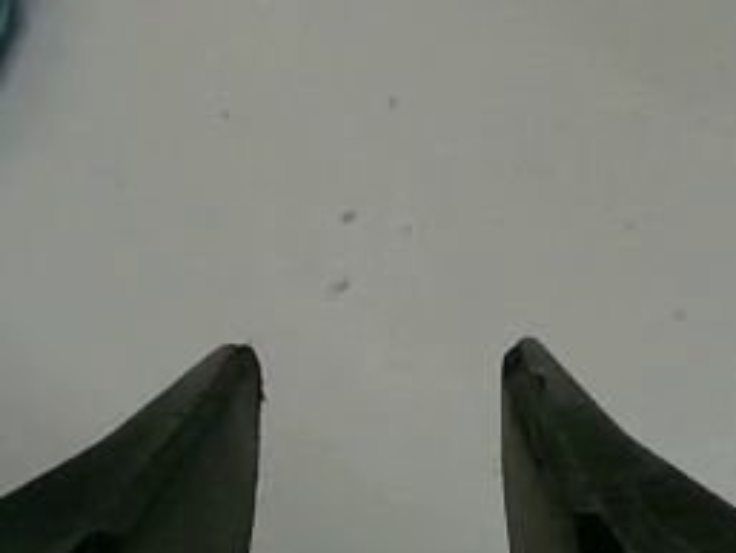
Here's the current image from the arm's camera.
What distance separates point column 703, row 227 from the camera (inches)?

Roughly 14.9 in

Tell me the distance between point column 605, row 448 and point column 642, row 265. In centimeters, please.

Roughly 29.3 cm

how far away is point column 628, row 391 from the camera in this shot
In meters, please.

Roughly 0.386 m

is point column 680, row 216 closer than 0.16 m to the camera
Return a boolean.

False

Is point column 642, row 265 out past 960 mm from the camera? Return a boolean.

False

